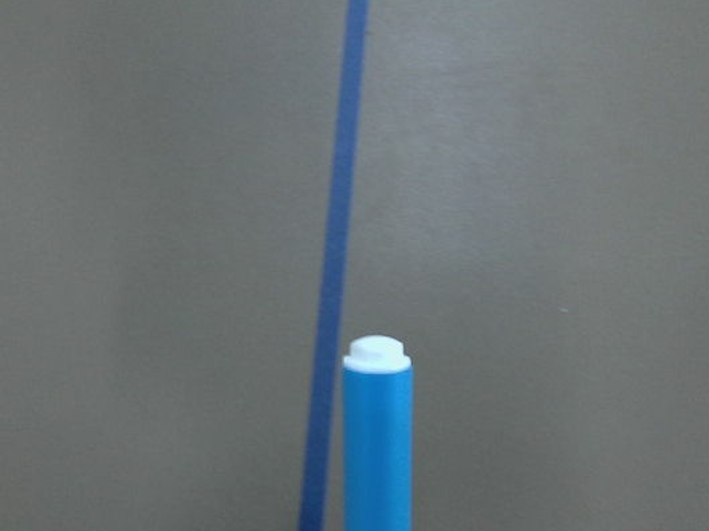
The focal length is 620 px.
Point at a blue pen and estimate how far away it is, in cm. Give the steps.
Location: (377, 366)
Edges: (345, 475), (410, 475)
Apparent span = 410 − 345 = 65 px
Real span ≈ 1.8 cm
Distance from the camera = focal length × real span ÷ apparent span = 620 × 1.8 ÷ 65 = 17.2 cm
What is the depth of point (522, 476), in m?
0.253
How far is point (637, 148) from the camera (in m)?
0.283
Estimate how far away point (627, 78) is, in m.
0.290
